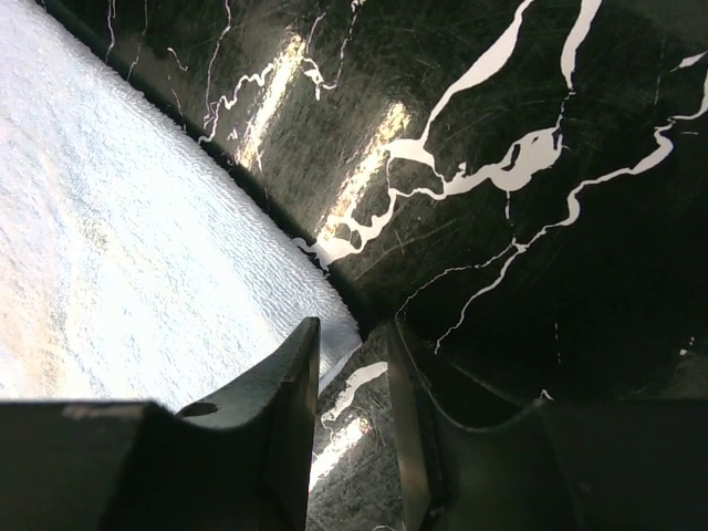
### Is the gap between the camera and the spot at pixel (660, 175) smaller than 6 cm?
No.

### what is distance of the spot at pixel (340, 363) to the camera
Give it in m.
Depth: 0.166 m.

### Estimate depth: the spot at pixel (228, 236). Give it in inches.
Roughly 6.8 in.

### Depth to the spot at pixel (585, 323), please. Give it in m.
The camera is 0.121 m from the spot at pixel (585, 323).

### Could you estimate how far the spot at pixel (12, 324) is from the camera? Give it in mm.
294 mm.

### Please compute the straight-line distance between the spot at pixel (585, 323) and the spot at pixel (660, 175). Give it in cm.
approx 4.3 cm

